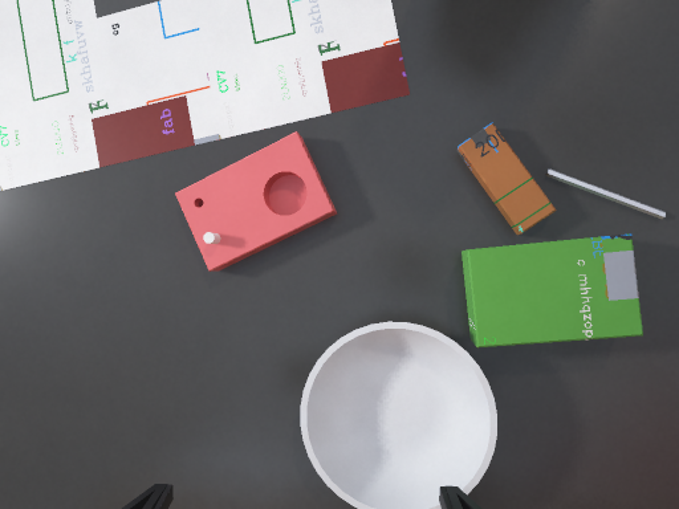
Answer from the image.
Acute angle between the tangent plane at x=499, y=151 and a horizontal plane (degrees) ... 0
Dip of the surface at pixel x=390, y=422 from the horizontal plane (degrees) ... 0
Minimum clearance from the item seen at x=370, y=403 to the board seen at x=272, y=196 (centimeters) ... 5.6
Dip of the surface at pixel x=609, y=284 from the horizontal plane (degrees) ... 0
